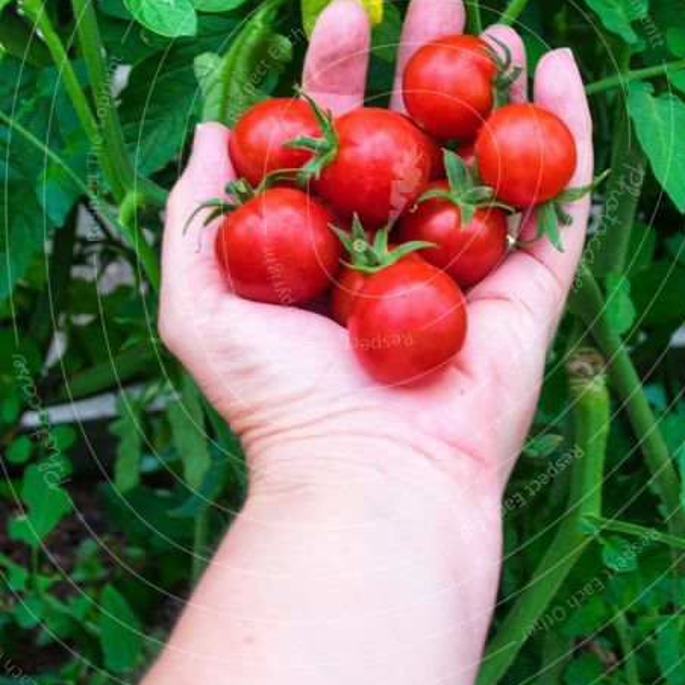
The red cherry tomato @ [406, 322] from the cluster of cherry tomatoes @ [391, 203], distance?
It comes to 4.0 centimeters.

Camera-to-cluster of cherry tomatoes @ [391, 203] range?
The depth is 44.5 centimeters.

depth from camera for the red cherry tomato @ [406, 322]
About 41.6 centimeters.

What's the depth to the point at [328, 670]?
That's 40.3 centimeters.

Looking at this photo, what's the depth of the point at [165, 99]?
Somewhere near 46.1 centimeters.

